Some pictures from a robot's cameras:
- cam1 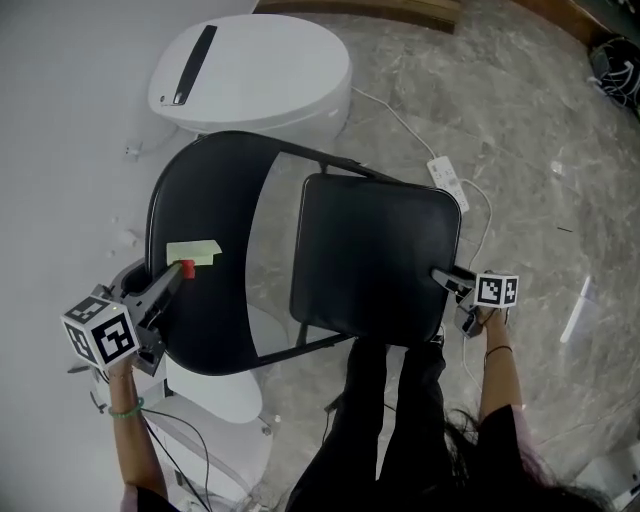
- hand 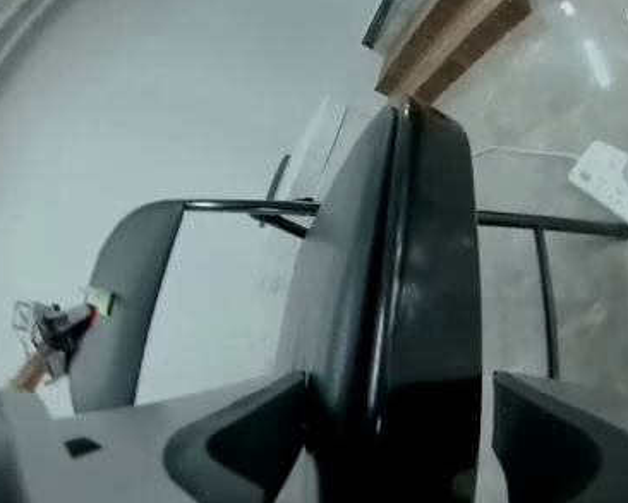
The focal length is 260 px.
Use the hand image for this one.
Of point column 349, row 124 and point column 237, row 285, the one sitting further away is point column 237, row 285.
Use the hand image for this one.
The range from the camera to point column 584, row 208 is 11.2 in.
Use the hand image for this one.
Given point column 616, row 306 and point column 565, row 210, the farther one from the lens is point column 565, row 210.
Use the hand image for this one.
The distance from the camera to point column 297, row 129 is 53.3 in.
